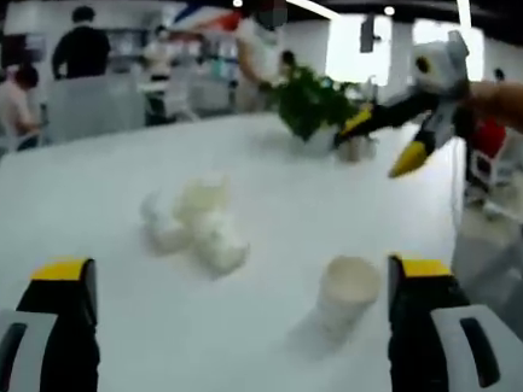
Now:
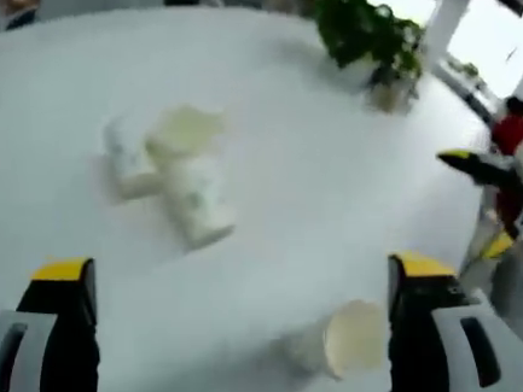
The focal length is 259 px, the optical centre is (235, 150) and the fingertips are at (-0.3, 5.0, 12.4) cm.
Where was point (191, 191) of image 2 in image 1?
[212, 231]
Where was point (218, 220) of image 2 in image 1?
[235, 242]
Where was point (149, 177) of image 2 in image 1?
[179, 231]
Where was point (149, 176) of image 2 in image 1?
[179, 230]
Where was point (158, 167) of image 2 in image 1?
[185, 223]
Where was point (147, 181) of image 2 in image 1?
[179, 235]
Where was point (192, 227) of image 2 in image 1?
[216, 257]
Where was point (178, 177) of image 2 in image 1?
[201, 225]
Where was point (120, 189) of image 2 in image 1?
[158, 247]
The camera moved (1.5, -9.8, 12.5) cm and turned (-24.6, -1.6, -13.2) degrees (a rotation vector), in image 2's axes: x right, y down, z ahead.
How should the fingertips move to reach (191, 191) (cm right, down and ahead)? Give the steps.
In image 1: (212, 231)
Lens distortion: small
Corrected for the turn = (212, 231) rotated by (24.6, 1.6, 13.2) degrees = (215, 112)
Shift in y = 112 - 191 = -79 px
Pixels from centre = 112 - 150 = -38 px
Depth = (focal length * move down - pixels from centre * move ahead) / shift = (259 * (-9.8) - (-38) * 12.5) / (-79) = (-2538.2 - (-475)) / (-79) = -2063.2 / (-79) = 26.1 cm
Right of the camera = (x - centre x) * depth / focal length = (191 - 235) * 26.1 / 259 = -4.4 cm
Down from the camera = (y - centre y) * depth / focal length = (191 - 150) * 26.1 / 259 = 4.1 cm
From the fingertips = (right, down, depth) - fingertips = (-4.4, 4.1, 26.1) - (-0.3, 5.0, 12.4) = (-4.1, -0.9, 13.7) cm
Between the fingers? no
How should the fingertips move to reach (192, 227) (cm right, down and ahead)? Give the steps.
In image 1: (216, 257)
Lens distortion: small
Corrected for the turn = (216, 257) rotated by (24.6, 1.6, 13.2) degrees = (215, 135)
Shift in y = 135 - 227 = -92 px
Pixels from centre = 135 - 150 = -15 px
Depth = (focal length * move down - pixels from centre * move ahead) / shift = (259 * (-9.8) - (-15) * 12.5) / (-92) = (-2538.2 - (-187.5)) / (-92) = -2350.7 / (-92) = 25.6 cm
Right of the camera: about -4.4 cm
Down from the camera: about 7.9 cm
From the fingertips = (right, down, depth) - fingertips = (-4.4, 7.9, 25.6) - (-0.3, 5.0, 12.4) = (-4.1, 2.9, 13.2) cm
Between the fingers? no
